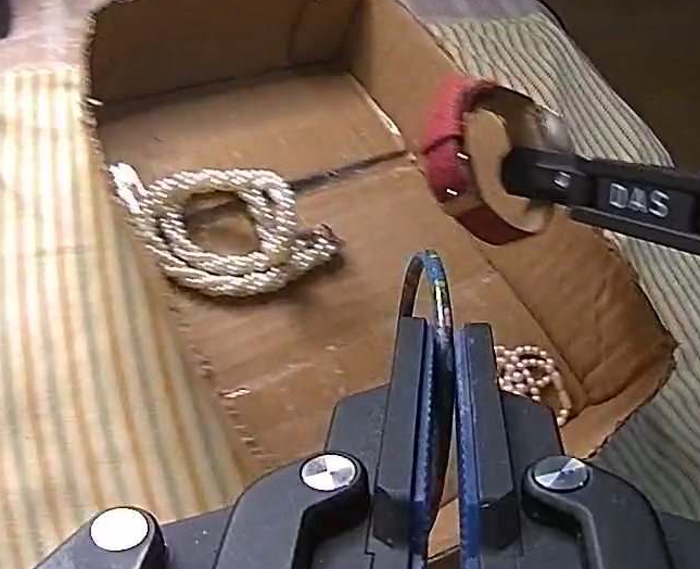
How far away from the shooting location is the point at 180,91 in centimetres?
33.1

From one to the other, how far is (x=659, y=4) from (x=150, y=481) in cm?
155.2

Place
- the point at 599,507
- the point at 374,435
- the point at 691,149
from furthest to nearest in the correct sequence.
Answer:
the point at 691,149, the point at 374,435, the point at 599,507

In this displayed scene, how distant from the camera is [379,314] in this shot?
29.9cm

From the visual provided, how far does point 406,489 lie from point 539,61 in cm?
42.2

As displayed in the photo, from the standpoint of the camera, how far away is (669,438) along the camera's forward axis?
0.309 m

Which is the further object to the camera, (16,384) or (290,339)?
(290,339)

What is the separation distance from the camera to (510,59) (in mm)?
434

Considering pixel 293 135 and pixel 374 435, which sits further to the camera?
pixel 293 135

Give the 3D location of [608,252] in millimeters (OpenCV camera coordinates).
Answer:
(112, -12, 278)

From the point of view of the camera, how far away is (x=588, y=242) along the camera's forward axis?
0.932 feet

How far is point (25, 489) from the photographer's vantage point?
0.723 feet

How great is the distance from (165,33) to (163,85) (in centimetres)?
3.1

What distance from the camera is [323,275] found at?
0.993 ft

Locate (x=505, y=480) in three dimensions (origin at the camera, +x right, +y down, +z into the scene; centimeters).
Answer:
(1.8, 2.5, 7.9)

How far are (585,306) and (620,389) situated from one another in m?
0.042

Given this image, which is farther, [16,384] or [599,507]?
[16,384]

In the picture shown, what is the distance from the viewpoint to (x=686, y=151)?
1.040 m

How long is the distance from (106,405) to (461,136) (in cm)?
16.7

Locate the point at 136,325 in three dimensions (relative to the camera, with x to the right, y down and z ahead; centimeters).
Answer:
(-8.8, 1.9, 26.7)

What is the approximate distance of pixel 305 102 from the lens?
0.353 m

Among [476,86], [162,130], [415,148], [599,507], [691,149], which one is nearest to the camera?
[599,507]

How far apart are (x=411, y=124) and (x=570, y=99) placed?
14.5 centimetres
